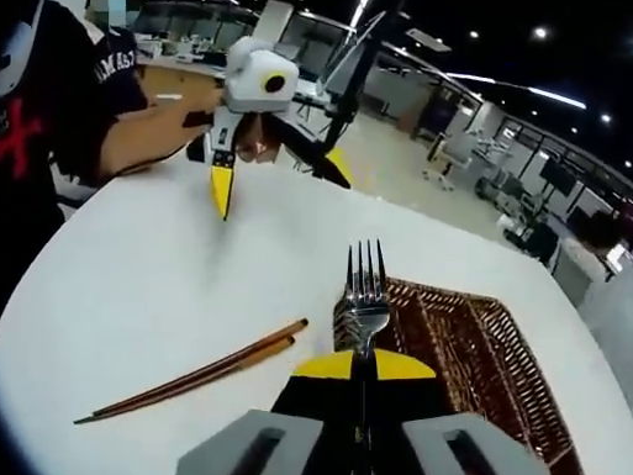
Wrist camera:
Find the distance between the point at (x=243, y=410) and the camera. In centimetres, please. No need to be exact.
Approx. 17 centimetres

I want the one farther from the camera, the point at (x=368, y=214) or the point at (x=188, y=301).
The point at (x=368, y=214)

Guess how far the point at (x=512, y=273) is from the lens. In centimetres, please. No need to be exact.
Approx. 52 centimetres

How far is the point at (x=418, y=73) away from the point at (x=188, y=301) (centimetres)? No need to be exact.
Approx. 611 centimetres

How far is the point at (x=418, y=73) from me, looking through this camera (centimetres)? No need to be exact.
Approx. 458 centimetres

What's the distance from my viewpoint to the point at (x=464, y=104) (centimetres)? No need to be exact.
Approx. 457 centimetres

Compute the depth of the point at (x=205, y=227) in camera coordinates. In centimetres, please. No need to be exact.
Approx. 32 centimetres

What's the spatial distance between the point at (x=243, y=410) and the point at (x=512, y=273) (centimetres)? No need to be exact.
Approx. 65 centimetres

